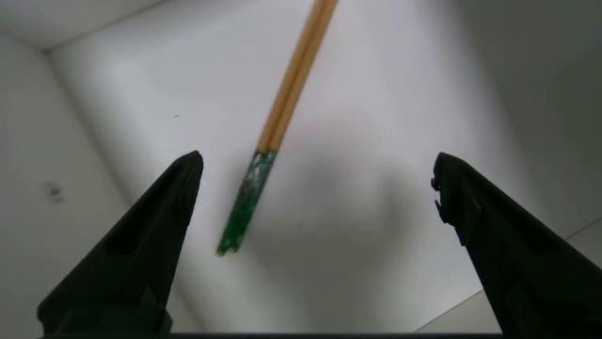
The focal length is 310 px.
* **direct distance the spot at pixel column 561, row 57–the spot at pixel column 547, row 151 (millimetres):** 77
* **measured depth of the spot at pixel column 245, row 214 (millimetres):** 218
* **chopsticks in frame:** true
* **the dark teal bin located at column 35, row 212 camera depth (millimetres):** no dark teal bin in view
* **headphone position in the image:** headphone not found
